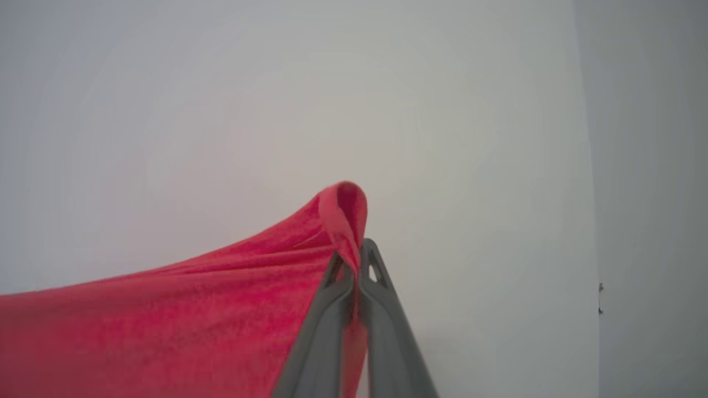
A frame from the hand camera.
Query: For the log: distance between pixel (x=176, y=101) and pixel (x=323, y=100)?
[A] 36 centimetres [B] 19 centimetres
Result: [B] 19 centimetres
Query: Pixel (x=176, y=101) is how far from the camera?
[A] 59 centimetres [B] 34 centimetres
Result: [B] 34 centimetres
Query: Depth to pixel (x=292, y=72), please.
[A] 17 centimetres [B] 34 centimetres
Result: [B] 34 centimetres
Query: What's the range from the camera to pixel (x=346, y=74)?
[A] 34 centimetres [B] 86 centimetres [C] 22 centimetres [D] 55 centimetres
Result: [A] 34 centimetres
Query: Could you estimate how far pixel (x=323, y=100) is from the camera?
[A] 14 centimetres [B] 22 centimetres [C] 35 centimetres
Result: [C] 35 centimetres
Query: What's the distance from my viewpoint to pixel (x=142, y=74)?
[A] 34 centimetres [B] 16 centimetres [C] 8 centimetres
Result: [A] 34 centimetres
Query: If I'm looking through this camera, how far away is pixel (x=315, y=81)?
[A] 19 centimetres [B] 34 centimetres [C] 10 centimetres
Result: [B] 34 centimetres
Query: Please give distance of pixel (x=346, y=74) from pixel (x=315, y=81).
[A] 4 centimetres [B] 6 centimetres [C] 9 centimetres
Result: [A] 4 centimetres
